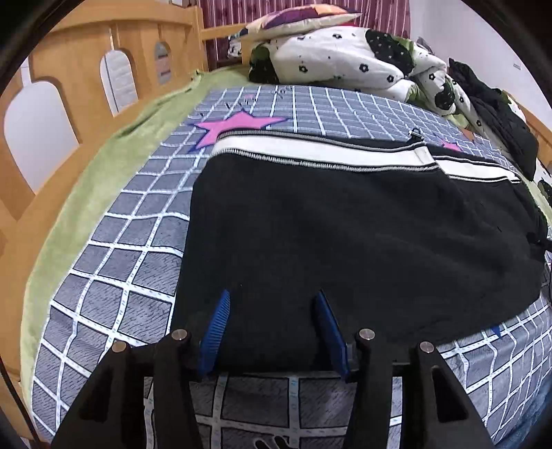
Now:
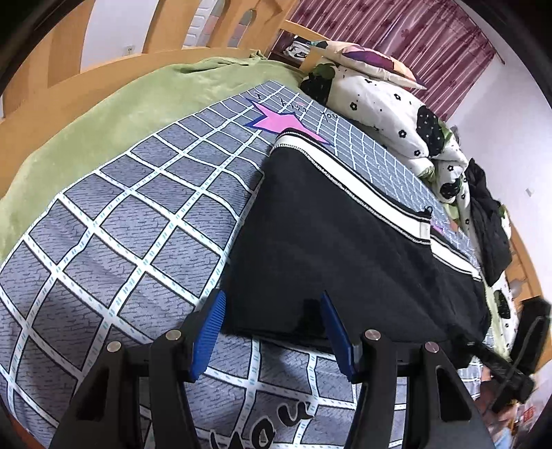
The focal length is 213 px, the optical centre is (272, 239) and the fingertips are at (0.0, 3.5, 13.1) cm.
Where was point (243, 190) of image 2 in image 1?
[186, 224]
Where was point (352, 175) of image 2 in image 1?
[306, 142]
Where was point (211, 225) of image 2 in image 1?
[157, 277]
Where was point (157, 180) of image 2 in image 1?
[112, 256]
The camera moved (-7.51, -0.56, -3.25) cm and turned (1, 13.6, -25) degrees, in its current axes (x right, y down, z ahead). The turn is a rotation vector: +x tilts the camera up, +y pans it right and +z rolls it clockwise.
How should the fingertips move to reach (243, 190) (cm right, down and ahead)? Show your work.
In image 1: (186, 224)
Lens distortion: small
Without the rotation = (186, 224) rotated by (-1, -13.6, 25) degrees = (138, 175)
Shift in x = 138 - 243 = -105 px
Pixels from centre = 138 - 272 = -134 px
Depth = (focal length * move right - pixels from centre * move ahead) / shift = (213 * (-7.51) - (-134) * (-3.25)) / (-105) = (-1599.63 - 435.5) / (-105) = -2035.13 / (-105) = 19.4 cm
Right of the camera = (x - centre x) * depth / focal length = (243 - 272) * 19.4 / 213 = -2.6 cm
Down from the camera = (y - centre y) * depth / focal length = (190 - 239) * 19.4 / 213 = -4.5 cm
Offset = (right, down, depth) - fingertips = (-2.6, -4.5, 19.4) - (0.0, 3.5, 13.1) = (-2.6, -8.0, 6.3) cm
Between the fingers? no
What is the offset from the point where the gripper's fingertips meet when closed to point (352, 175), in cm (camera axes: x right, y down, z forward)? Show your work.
In image 1: (306, 142)
Lens distortion: small
Without the rotation = (306, 142) rotated by (-1, -13.6, 25) degrees = (292, 161)
Shift in x = 292 - 352 = -60 px
Pixels from centre = 292 - 272 = 20 px
Depth = (focal length * move right - pixels from centre * move ahead) / shift = (213 * (-7.51) - 20 * (-3.25)) / (-60) = (-1599.63 - (-65)) / (-60) = -1534.63 / (-60) = 25.6 cm
Right of the camera ≈ 10.4 cm
Down from the camera ≈ -8.4 cm
Offset = (right, down, depth) - fingertips = (10.4, -8.4, 25.6) - (0.0, 3.5, 13.1) = (10.4, -11.9, 12.5) cm
Between the fingers? no
